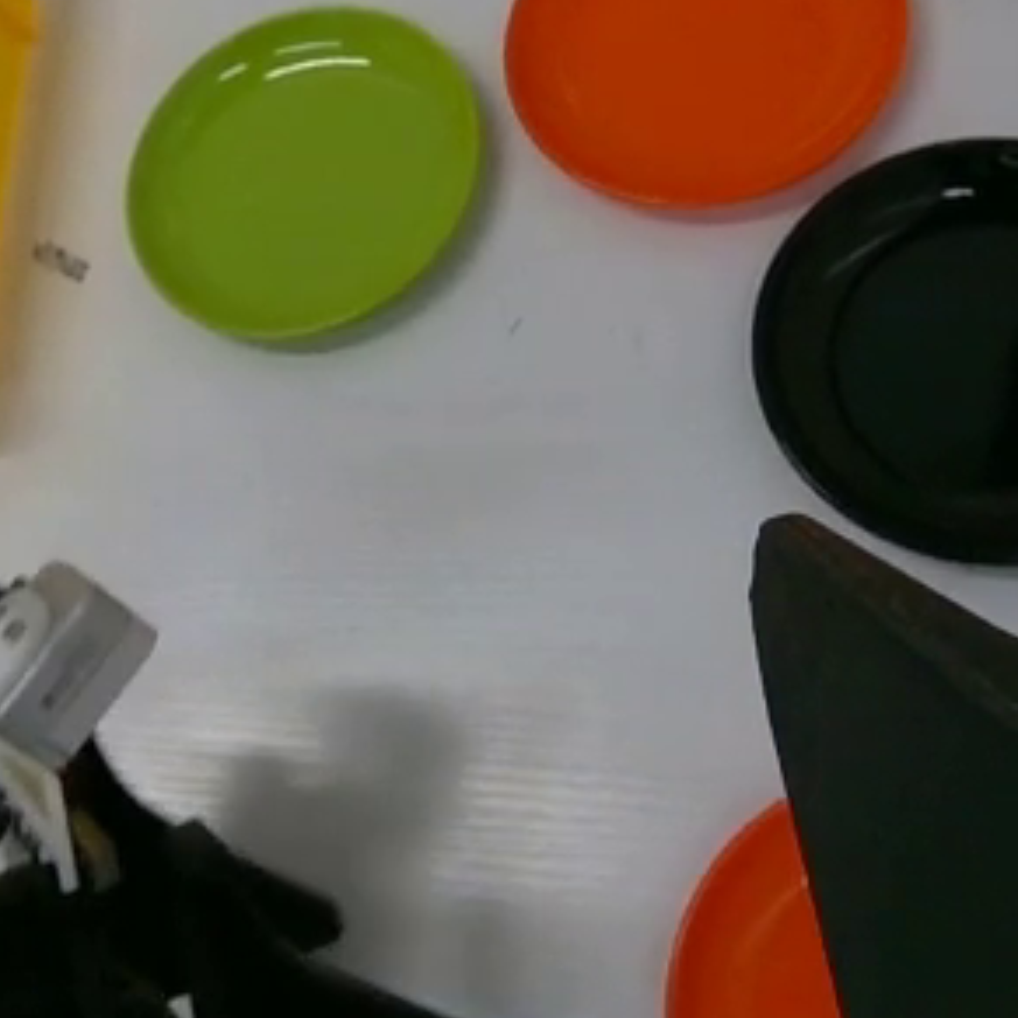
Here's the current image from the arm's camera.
<question>Scanning this image right to left, as in Arabic, would you reach the black plate at <998, 334> before or after the centre?</question>
<answer>before</answer>
<question>If the green plate at <299, 183> were shoved to the right across the picture, would it head toward the edge or the middle?</question>
<answer>the middle</answer>
